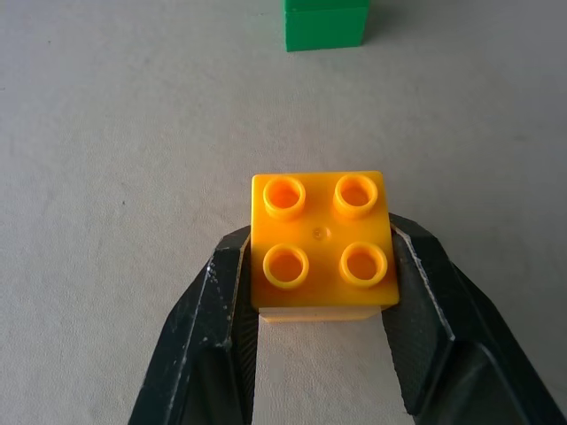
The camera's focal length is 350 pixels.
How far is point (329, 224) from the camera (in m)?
0.081
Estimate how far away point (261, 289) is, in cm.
7.8
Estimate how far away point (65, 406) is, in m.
0.114
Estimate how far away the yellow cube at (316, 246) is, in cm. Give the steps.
Actual size ~ 3.2 cm
Endpoints: (251, 249), (392, 243)
Size in the image = sqrt((392 - 251)**2 + (249 - 243)**2) = 141 px
Distance from the camera = focal length * actual size / size in the image = 350 * 3.2 / 141 = 7.9 cm
